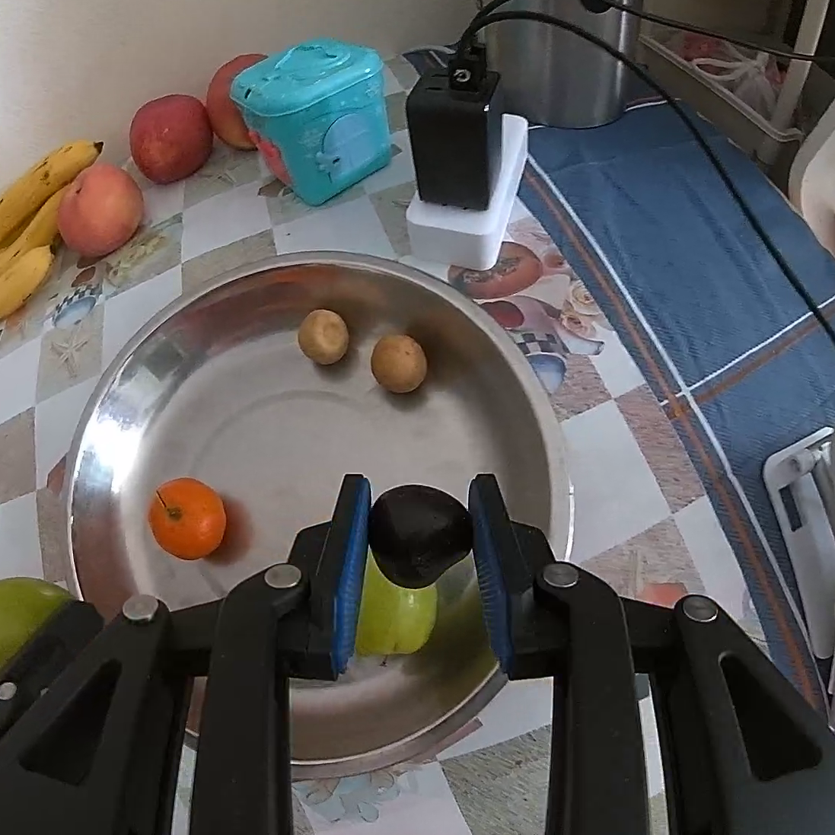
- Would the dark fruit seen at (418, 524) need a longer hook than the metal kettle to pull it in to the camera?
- no
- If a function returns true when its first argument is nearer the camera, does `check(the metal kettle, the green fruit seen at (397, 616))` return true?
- no
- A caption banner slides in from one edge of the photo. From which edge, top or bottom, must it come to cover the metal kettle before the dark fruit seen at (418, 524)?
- top
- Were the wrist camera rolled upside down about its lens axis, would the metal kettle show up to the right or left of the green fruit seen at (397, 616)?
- left
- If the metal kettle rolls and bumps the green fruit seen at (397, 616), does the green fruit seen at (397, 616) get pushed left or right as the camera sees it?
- left
